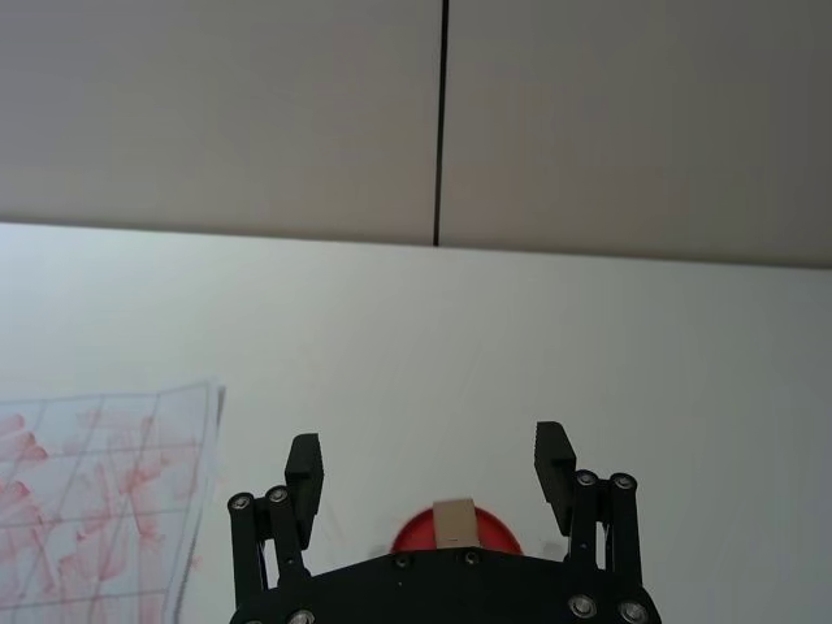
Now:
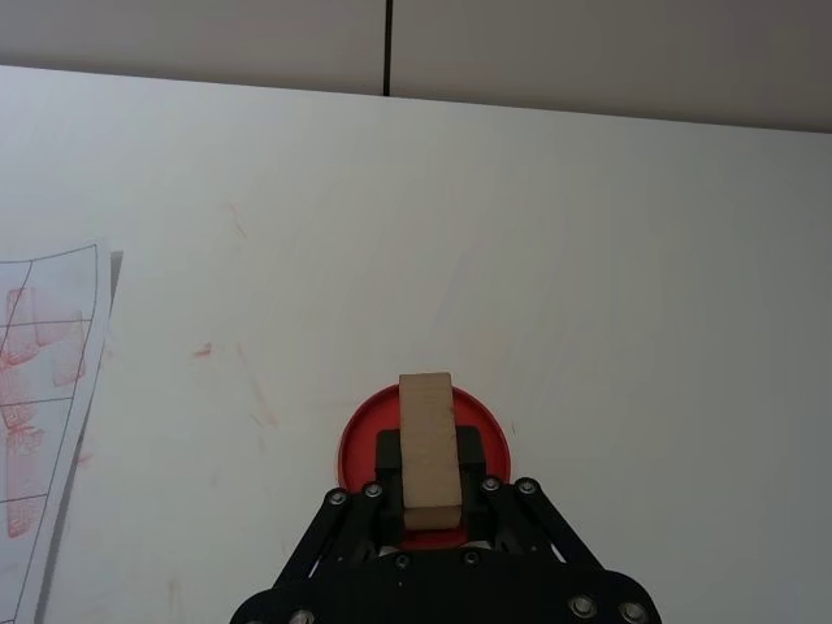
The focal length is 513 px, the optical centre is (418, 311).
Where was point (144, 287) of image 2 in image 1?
[242, 417]
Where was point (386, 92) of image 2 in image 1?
[436, 242]
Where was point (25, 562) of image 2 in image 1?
out of view
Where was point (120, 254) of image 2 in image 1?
[223, 388]
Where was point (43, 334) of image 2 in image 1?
[166, 456]
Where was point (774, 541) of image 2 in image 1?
out of view
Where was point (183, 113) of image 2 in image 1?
[273, 268]
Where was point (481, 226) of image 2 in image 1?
[515, 362]
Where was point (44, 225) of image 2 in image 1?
[169, 364]
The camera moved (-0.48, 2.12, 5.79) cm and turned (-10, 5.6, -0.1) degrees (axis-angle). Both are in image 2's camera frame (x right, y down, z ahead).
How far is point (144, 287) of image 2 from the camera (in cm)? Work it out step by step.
Same point in image 1: (242, 417)
Lens distortion: small
Corrected for the turn = (242, 417) rotated by (10, -5.6, 0.1) degrees = (188, 328)
Parallax in x = 188 - 144 = 44 px
Pixels from centre = 188 - 418 = -230 px
Depth = (focal length · move right - pixels from centre · move ahead) / parallax = (513 · (-0.48) - (-230) · 5.79) / 44 = (-246.24 - (-1331.7)) / 44 = 1085.46 / 44 = 24.7 cm
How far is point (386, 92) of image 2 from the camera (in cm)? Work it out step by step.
Same point in image 1: (436, 242)
Lens distortion: small
Corrected for the turn = (436, 242) rotated by (10, -5.6, 0.1) degrees = (386, 147)
Parallax in y = 147 - 92 = 55 px
Pixels from centre = 147 - 311 = -164 px
Depth = (focal length · move down - pixels from centre · move ahead) / parallax = (513 · 2.12 - (-164) · 5.79) / 55 = (1087.56 - (-949.56)) / 55 = 2037.12 / 55 = 37.0 cm
